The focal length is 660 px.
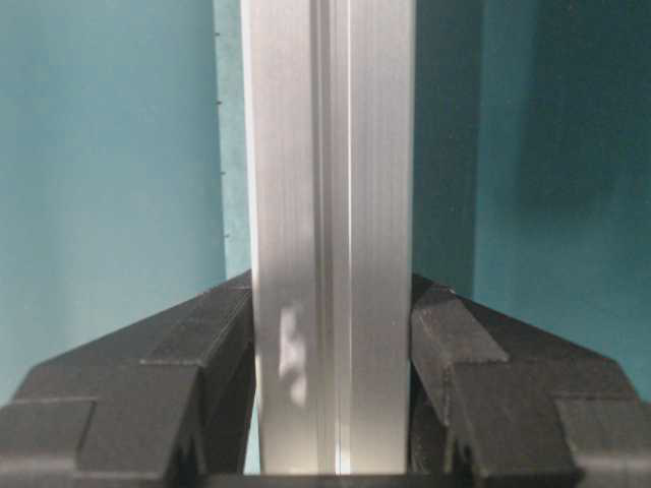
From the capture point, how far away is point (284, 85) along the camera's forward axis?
10.9cm

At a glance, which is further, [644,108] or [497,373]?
[644,108]

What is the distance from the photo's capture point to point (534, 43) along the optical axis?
0.581 ft

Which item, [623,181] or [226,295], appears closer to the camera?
[226,295]

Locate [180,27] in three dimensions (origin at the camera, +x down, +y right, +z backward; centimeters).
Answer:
(-6.0, -3.8, -17.6)

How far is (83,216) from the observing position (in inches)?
7.55

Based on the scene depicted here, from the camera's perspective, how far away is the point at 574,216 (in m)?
0.191

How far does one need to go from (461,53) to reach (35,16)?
11.4 cm

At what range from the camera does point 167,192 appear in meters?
0.190

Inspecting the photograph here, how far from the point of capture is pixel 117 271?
19.7cm

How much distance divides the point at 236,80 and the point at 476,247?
0.273ft

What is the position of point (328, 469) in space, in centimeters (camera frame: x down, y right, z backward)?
(4.1, 0.1, -12.4)

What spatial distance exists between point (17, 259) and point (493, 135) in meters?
0.142

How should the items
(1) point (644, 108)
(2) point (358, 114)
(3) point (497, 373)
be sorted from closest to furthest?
1. (3) point (497, 373)
2. (2) point (358, 114)
3. (1) point (644, 108)

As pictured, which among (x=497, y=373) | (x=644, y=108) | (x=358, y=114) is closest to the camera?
(x=497, y=373)

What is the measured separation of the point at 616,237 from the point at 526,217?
2.8 centimetres

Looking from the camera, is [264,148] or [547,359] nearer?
[547,359]

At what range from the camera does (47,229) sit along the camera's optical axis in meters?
0.193

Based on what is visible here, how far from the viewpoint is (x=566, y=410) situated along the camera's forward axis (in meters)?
0.077

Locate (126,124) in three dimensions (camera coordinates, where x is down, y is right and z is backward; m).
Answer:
(-0.036, -0.054, -0.184)

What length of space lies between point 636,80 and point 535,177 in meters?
0.036

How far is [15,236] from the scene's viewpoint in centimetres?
19.3

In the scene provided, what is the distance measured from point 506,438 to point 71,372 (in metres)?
0.054
